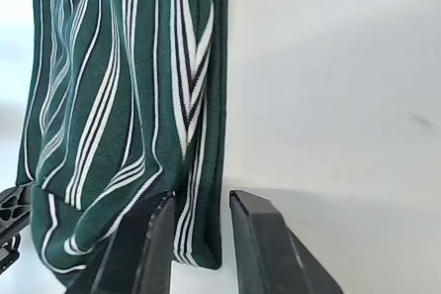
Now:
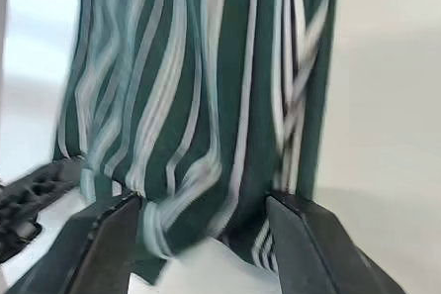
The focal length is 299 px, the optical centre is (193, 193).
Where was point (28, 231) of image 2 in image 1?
[1, 256]
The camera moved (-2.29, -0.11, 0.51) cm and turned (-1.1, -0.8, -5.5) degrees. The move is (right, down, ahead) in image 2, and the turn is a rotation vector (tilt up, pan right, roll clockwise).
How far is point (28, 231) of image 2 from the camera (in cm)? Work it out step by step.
Match in image 1: (1, 256)
Lens distortion: small
Without the rotation = (1, 256) rotated by (1.1, 0.8, 5.5) degrees = (3, 231)
Disparity in x = 3 - 28 = -25 px
Pixels from centre = 3 - 193 = -190 px
Depth = (focal length * move right - pixels from centre * move ahead) / disparity = (299 * (-2.29) - (-190) * 0.51) / (-25) = (-684.71 - (-96.9)) / (-25) = -587.81 / (-25) = 23.5 cm
